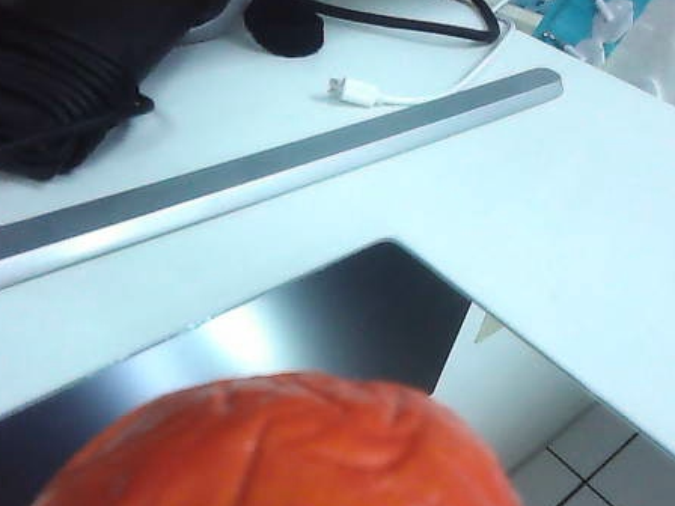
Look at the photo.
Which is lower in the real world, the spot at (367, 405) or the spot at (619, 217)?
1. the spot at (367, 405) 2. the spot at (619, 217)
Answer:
2
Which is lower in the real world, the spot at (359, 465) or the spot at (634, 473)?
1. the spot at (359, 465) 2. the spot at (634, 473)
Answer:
2
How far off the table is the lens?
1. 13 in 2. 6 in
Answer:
2
